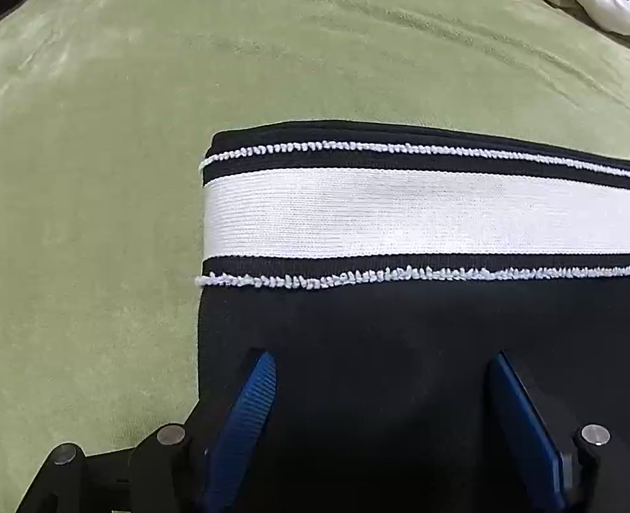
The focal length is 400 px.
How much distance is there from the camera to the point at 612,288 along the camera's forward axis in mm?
111

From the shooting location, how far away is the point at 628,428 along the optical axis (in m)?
0.096

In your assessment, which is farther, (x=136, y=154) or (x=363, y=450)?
(x=136, y=154)

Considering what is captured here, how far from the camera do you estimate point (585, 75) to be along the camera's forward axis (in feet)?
0.907

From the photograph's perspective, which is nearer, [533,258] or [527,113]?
[533,258]

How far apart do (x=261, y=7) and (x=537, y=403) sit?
37.0 cm

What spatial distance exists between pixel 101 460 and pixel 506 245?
129mm

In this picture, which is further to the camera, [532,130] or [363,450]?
[532,130]

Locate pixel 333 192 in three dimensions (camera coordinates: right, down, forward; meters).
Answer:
(0.005, -0.019, 0.118)

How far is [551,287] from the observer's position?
0.112m

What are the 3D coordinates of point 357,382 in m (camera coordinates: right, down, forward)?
(0.011, 0.036, 0.109)

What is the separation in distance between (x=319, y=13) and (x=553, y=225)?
28.9 centimetres

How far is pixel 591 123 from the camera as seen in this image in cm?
23.4

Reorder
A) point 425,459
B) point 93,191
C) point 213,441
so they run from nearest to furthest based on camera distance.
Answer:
point 213,441, point 425,459, point 93,191

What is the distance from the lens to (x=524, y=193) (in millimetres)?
116

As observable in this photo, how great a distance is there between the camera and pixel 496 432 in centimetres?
10.0

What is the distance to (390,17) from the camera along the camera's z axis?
0.304m

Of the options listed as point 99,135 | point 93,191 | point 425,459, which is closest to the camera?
point 425,459

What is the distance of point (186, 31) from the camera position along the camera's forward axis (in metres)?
0.285

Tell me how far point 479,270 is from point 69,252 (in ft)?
0.579

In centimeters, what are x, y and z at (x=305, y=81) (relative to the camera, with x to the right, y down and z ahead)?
(-0.9, -11.2, 23.8)

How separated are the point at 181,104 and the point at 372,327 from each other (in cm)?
18.9

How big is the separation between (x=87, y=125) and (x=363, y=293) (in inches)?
8.46
